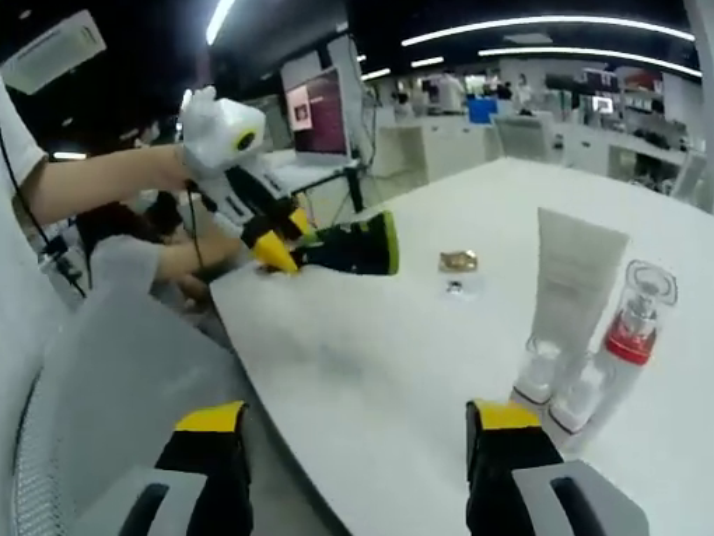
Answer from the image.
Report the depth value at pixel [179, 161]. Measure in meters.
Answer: 0.263 m
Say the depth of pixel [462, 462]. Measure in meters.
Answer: 0.200 m
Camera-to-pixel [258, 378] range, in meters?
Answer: 0.333 m
